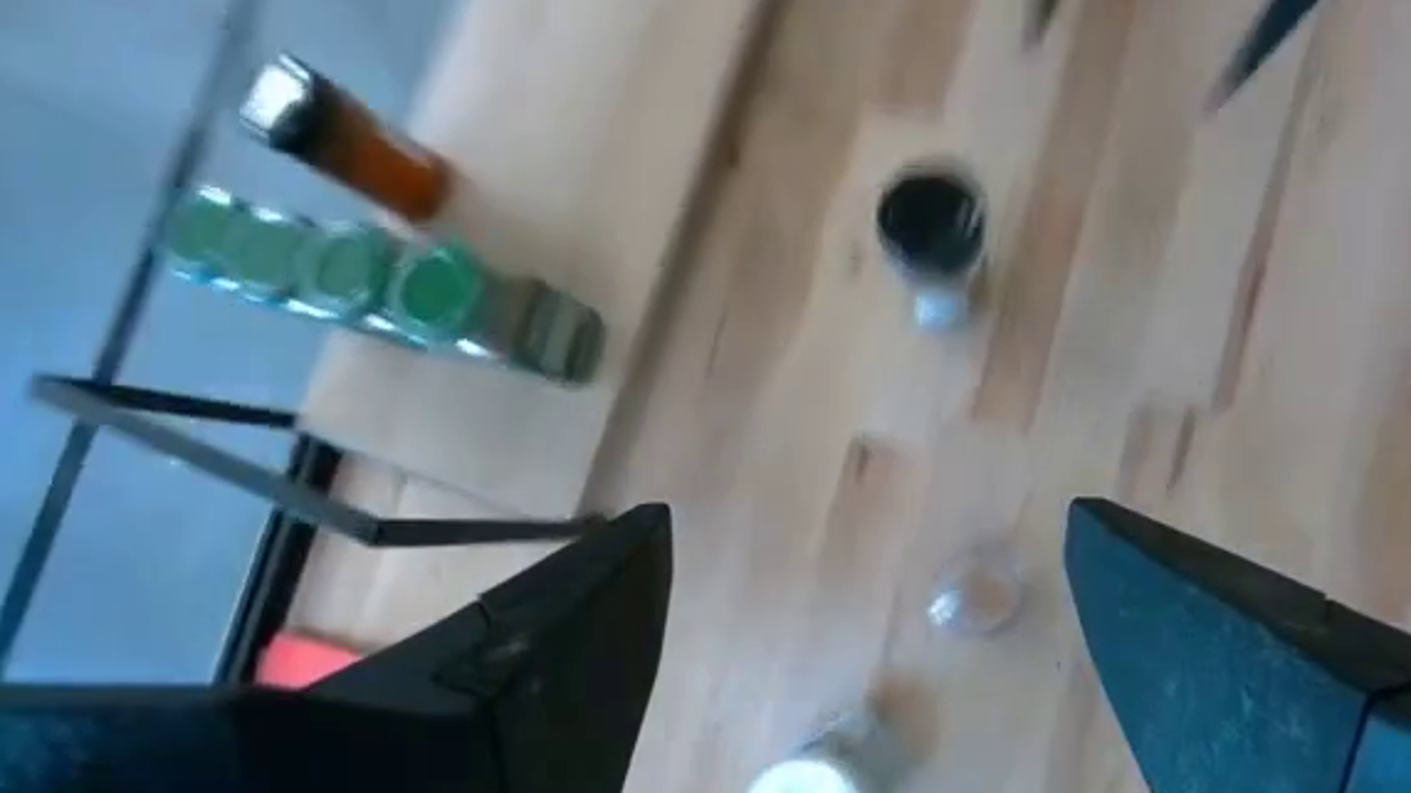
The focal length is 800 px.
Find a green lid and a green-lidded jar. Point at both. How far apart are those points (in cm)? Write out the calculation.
Green lid: at (441, 280), depth ≈ 32.7 cm
Green-lidded jar: at (347, 263), depth ≈ 34.1 cm
Gap in the image plane ≈ 4.8 cm
Depth gap = 34.1 - 32.7 = 1.4 cm
Total distance = √(gap in the image plane² + depth gap²) = √(4.8² + 1.4²) = 5.0 cm
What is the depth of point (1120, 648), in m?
0.092
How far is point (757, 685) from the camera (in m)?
0.414
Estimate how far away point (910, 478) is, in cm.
41.2
